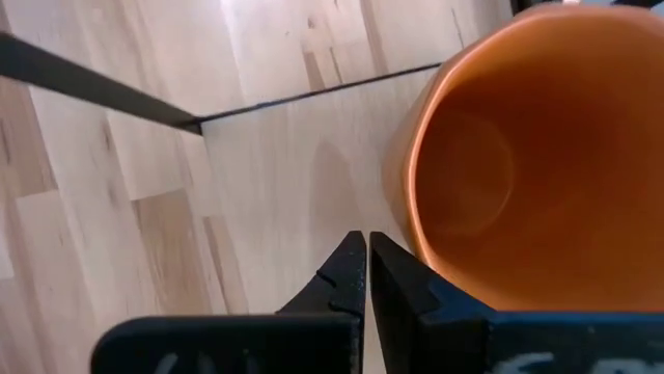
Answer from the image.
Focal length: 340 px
**How much farther off is pixel (370, 144) than pixel (334, 272)? Tell me briefly.**
Estimated 10.2 cm.

**Say which is more distant from the camera: pixel (86, 72) or pixel (300, 199). Tell me briefly.**
Looks like pixel (300, 199).

**camera to pixel (367, 150) distance pls
Tell me briefly.**
Estimated at 17.8 cm.

**Find the distance between pixel (70, 350) and the camera. Tell me briefly.**
Depth: 22.8 cm.

